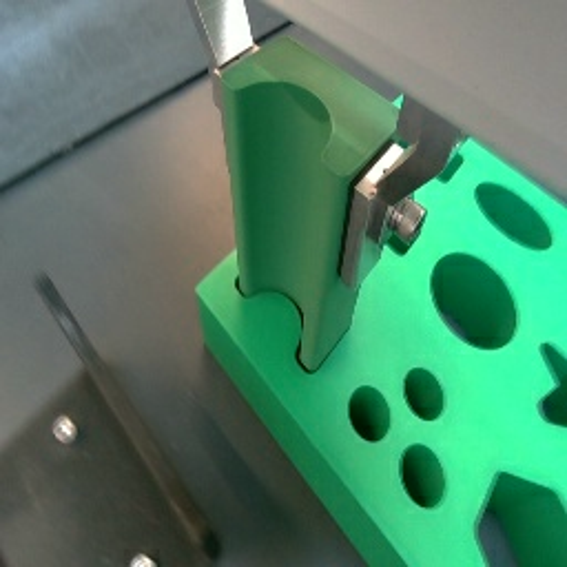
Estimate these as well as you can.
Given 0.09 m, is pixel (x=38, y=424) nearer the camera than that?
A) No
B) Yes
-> A
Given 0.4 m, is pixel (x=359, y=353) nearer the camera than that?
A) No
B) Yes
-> B
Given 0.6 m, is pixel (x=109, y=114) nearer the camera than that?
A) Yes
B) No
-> A
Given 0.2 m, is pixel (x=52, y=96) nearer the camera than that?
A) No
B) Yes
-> A
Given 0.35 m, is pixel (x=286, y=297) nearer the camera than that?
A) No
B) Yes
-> B
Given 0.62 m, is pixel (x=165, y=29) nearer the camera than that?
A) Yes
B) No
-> A
